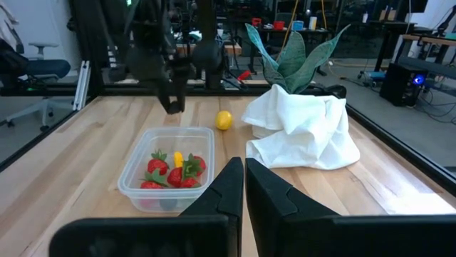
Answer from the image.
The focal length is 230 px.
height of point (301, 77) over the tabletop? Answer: 133 mm
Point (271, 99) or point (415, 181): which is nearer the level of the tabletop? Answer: point (415, 181)
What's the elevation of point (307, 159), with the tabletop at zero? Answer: 30 mm
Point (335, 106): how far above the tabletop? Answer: 88 mm
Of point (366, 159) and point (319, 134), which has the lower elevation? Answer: point (366, 159)
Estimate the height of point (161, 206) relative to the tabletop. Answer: 19 mm
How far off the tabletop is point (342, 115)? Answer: 74 mm
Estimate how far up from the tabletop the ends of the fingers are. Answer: 183 mm
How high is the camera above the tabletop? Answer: 251 mm
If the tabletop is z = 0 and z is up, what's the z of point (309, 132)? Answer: 71 mm
